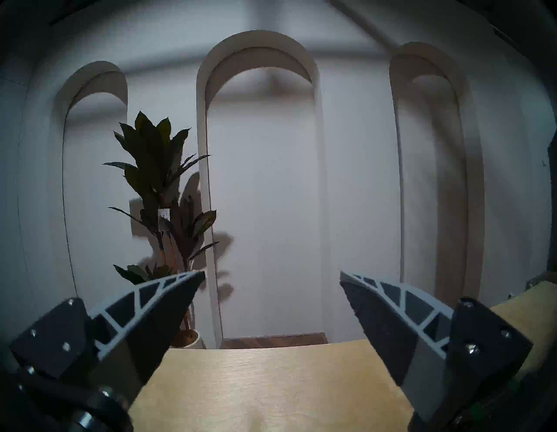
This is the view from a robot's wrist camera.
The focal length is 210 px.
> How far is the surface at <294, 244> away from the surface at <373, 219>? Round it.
approx. 0.6 m
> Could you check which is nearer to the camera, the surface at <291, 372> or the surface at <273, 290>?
the surface at <291, 372>
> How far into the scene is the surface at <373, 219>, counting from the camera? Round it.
approx. 1.4 m
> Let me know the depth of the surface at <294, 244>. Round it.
approx. 1.5 m
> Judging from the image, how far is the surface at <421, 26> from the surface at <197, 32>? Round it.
approx. 1.7 m
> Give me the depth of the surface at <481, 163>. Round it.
approx. 1.4 m
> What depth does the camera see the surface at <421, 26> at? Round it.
approx. 1.3 m
